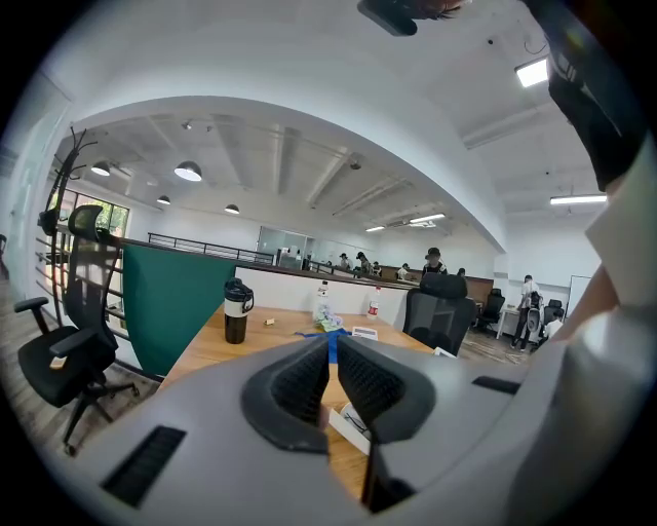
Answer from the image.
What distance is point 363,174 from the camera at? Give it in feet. About 11 feet from the camera.
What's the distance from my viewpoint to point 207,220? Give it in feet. Maybe 15 feet.
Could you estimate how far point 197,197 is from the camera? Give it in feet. The depth is 14 feet.
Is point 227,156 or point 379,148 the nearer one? Point 379,148, I think.
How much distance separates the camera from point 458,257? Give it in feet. Looks like 12 feet.
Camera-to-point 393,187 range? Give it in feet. Depth: 12 feet.
